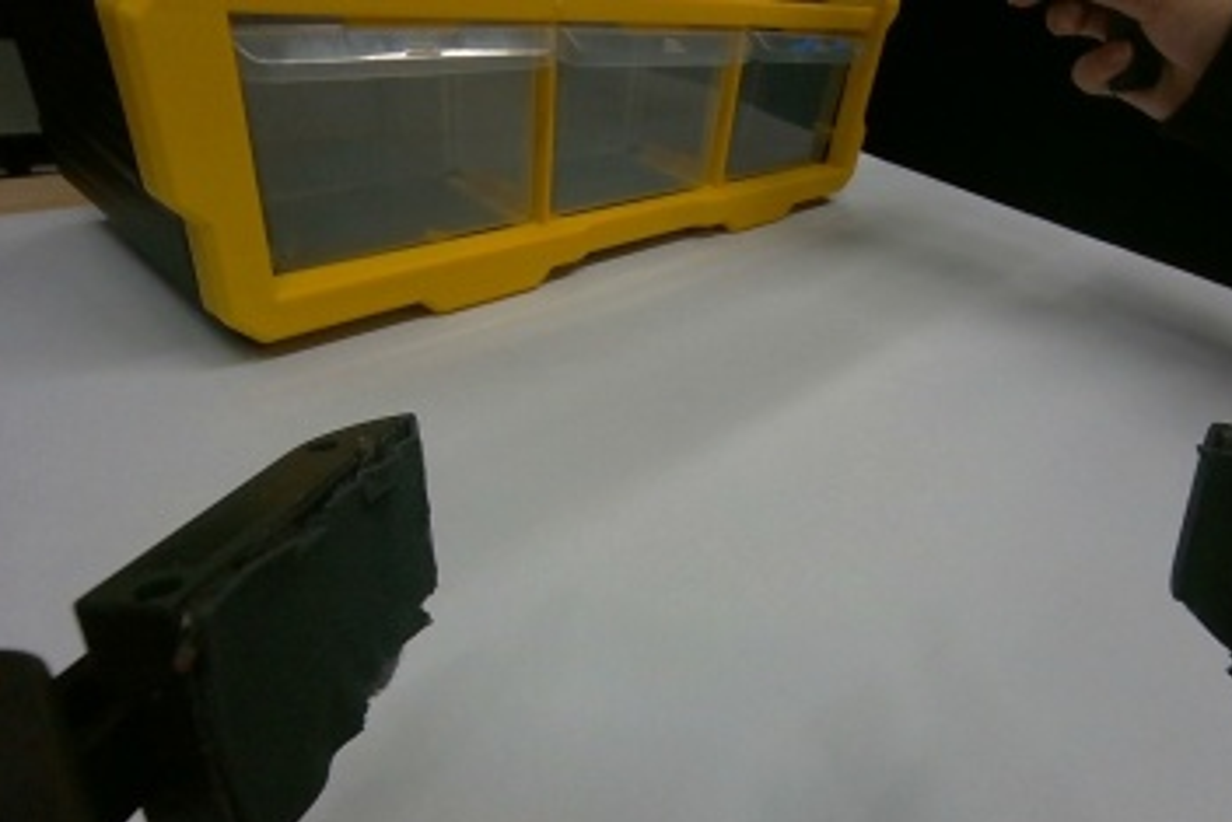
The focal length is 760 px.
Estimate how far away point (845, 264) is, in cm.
43.2
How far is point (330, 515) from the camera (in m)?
0.071
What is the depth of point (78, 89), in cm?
25.2
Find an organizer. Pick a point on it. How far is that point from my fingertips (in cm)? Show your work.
Where the fingertips would meet: pixel (796, 471), depth ~ 11.4 cm
Organizer: pixel (393, 152), depth ~ 27.5 cm
Forward = object depth - fingertip depth = 27.5 - 11.4 = 16.1 cm
Right of the fingertips ~ -13.3 cm
Down from the fingertips ~ -10.5 cm
Distance = sqrt(forward**2 + right**2 + down**2) = sqrt(16.1**2 + (-13.3)**2 + (-10.5)**2) = 23.4 cm
